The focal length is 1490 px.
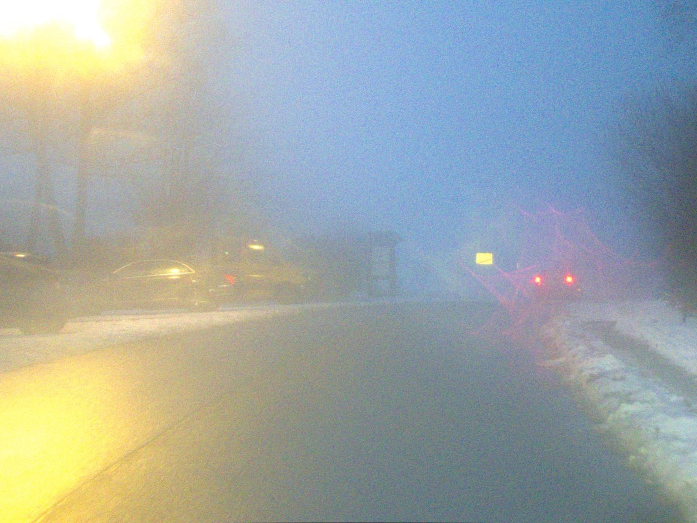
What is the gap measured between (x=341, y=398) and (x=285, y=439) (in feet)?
9.81

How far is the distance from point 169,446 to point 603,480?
3301mm

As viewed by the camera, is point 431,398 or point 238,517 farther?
point 431,398

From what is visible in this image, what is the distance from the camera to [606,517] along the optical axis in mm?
8487

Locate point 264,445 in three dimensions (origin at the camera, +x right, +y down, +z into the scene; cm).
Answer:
(-65, 140, 1144)

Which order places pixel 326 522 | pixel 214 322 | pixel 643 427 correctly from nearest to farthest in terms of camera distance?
pixel 326 522, pixel 643 427, pixel 214 322

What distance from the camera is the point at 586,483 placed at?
382 inches

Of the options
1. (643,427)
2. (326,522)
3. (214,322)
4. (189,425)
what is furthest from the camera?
(214,322)

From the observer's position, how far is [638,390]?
560 inches

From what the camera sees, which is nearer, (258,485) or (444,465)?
(258,485)

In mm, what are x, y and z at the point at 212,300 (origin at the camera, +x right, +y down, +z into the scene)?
(-3539, 997, 38765)

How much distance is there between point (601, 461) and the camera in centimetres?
1073

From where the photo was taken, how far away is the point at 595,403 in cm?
1440

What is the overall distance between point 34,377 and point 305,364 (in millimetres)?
3705

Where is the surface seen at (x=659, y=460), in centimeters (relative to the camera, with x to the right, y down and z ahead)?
(213, 135, 1022)

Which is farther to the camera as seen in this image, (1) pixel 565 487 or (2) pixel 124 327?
(2) pixel 124 327

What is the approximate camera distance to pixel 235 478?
32.2 feet

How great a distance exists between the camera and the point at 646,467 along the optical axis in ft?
33.6

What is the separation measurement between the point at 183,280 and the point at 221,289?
1038mm

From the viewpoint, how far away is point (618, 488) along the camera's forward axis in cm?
955

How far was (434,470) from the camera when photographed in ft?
33.0

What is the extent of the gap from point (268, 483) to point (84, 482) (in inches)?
46.8

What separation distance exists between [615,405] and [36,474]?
5920 mm
